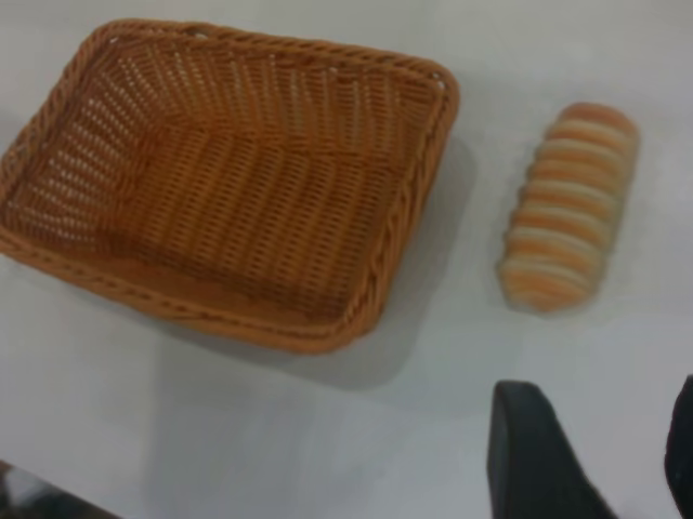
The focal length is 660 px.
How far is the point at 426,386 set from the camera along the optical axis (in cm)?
42.7

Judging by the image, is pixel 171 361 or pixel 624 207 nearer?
pixel 624 207

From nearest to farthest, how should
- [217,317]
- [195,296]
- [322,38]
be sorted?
[217,317] → [195,296] → [322,38]

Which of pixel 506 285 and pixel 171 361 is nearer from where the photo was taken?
pixel 506 285

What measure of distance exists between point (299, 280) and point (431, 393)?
0.122 m

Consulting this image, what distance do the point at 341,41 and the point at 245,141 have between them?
12.4cm

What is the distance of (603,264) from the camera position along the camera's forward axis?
403 millimetres

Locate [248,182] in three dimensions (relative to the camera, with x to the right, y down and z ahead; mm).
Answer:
(-72, -65, 515)

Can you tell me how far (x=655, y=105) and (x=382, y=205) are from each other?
20.3cm

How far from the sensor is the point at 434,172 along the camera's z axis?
41.5 centimetres

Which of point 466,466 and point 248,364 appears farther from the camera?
point 248,364

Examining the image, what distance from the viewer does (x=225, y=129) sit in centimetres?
53.6

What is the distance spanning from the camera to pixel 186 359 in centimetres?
47.9

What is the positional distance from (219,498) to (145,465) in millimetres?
61

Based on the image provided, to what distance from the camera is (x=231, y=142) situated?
1.756 feet

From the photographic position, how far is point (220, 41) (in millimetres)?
471

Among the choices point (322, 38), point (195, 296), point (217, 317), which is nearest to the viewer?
point (217, 317)

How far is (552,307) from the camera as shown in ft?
1.338

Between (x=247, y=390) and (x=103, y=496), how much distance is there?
0.396 ft

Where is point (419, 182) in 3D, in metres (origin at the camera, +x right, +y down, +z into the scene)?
(0.047, -0.050, 0.393)

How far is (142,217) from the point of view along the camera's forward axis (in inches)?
20.68

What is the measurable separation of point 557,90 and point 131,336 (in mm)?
368

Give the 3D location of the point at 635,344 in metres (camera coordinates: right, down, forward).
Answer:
(0.179, 0.049, 0.405)
